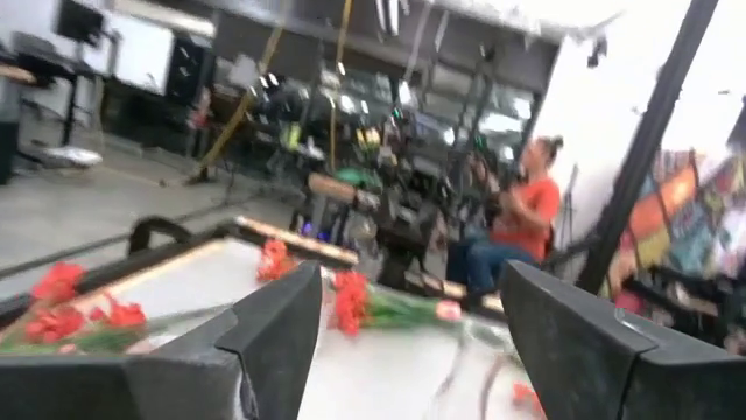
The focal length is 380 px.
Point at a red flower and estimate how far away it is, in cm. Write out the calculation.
Position in the image: (55, 287)
Opposite edges: (48, 273), (73, 297)
Size in pixels = sqrt((73 - 48)**2 + (297 - 273)**2) = 35 px
True size ~ 3.4 cm
Distance from the camera = focal length * true size / size in pixels = 380 * 3.4 / 35 = 36.9 cm
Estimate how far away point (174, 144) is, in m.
4.33
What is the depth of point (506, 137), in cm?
401.6
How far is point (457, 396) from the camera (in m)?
0.48
